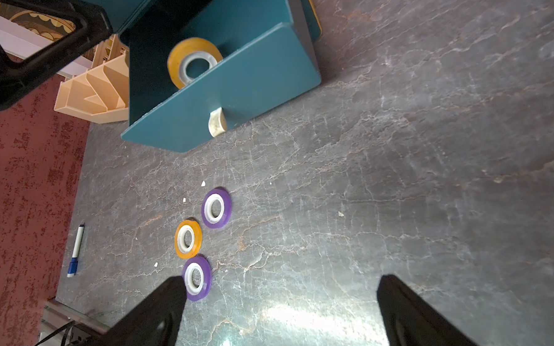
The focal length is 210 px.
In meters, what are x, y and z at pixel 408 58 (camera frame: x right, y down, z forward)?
(0.137, -0.112, 0.215)

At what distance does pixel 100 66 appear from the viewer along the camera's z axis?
39.4cm

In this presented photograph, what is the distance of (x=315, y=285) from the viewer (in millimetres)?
225

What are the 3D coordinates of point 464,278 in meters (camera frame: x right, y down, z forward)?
(0.150, 0.079, 0.168)

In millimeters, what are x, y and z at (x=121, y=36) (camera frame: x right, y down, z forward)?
(-167, -137, 223)

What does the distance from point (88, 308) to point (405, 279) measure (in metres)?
0.605

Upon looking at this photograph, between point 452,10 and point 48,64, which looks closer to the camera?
point 48,64

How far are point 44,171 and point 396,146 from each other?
2.800ft

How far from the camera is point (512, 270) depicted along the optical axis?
0.156 meters

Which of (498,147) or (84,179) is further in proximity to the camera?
(84,179)

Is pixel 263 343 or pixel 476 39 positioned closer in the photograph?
pixel 476 39

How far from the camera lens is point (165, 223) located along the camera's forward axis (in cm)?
36.8

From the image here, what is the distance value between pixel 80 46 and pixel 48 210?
0.695 m

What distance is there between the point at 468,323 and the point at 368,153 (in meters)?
0.149

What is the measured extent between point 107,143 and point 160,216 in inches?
12.50

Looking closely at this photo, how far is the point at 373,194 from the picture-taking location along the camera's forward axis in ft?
0.692

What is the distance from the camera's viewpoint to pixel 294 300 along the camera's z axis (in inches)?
9.19

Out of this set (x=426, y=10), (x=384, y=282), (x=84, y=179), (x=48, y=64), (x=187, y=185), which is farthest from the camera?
(x=84, y=179)

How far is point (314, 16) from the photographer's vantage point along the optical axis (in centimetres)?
23.9

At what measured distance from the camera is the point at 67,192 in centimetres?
61.8

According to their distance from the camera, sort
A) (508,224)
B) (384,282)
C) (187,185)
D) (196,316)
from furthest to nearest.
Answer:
(187,185) → (196,316) → (508,224) → (384,282)

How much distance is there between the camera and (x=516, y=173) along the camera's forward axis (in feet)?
0.533
